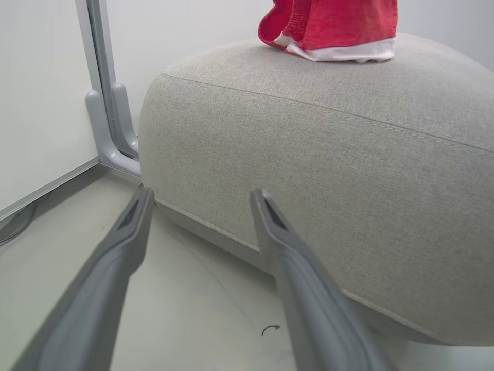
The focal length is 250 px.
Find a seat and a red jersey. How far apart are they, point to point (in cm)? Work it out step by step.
Seat: pixel (343, 170), depth: about 25.9 cm
Red jersey: pixel (333, 26), depth: about 31.0 cm
Offset in the image plane: about 18.3 cm
Depth offset = 31.0 - 25.9 = 5.1 cm
Straight-line distance = sqrt(offset in the image plane^2 + depth offset^2) = sqrt(18.3^2 + 5.1^2) = 19.0 cm
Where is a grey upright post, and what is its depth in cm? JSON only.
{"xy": [106, 118], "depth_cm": 62.7}
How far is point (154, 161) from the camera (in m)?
0.418
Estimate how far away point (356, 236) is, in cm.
27.8
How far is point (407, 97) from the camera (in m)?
0.254
